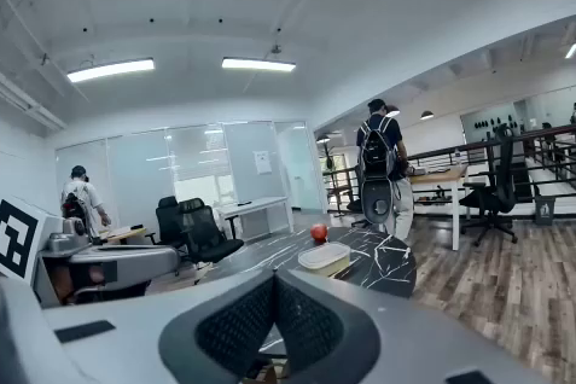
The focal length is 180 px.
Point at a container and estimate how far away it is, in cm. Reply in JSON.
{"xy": [321, 266], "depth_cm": 51.5}
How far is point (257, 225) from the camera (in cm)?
360.0
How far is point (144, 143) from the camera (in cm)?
283.2
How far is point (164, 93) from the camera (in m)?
3.02
